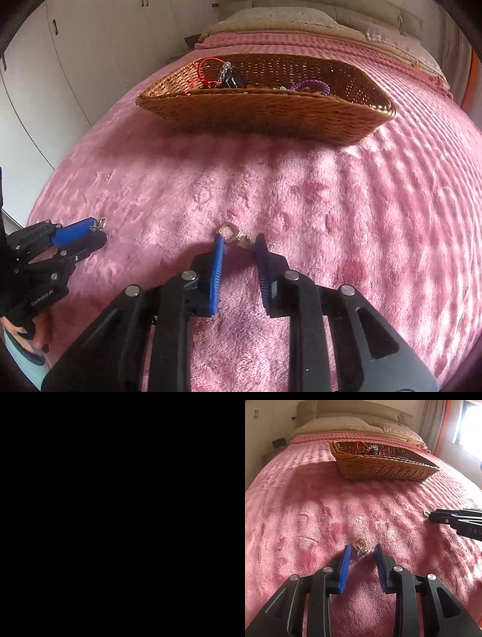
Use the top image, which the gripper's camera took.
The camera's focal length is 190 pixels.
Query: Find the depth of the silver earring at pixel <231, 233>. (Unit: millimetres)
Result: Around 133 millimetres.
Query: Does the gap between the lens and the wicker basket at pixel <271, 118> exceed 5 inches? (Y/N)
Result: Y
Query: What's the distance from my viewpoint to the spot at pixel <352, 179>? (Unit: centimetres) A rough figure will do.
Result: Somewhere near 15 centimetres.
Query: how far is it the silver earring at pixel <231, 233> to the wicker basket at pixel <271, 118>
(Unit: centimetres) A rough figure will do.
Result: 11 centimetres or so.
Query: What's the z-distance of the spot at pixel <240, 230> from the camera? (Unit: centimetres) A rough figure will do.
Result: About 13 centimetres from the camera.
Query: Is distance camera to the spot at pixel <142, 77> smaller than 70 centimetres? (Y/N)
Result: N
